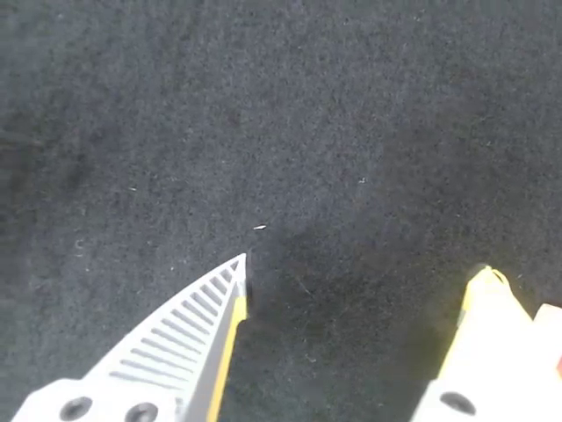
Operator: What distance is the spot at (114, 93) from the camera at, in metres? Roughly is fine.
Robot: 0.15 m
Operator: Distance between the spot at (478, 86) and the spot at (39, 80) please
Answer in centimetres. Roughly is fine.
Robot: 17 cm
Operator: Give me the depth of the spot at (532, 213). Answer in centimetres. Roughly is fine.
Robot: 16 cm
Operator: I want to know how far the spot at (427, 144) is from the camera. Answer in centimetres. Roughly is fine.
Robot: 16 cm
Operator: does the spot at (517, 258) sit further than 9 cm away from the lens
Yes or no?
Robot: yes
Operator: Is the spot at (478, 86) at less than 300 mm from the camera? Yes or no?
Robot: yes
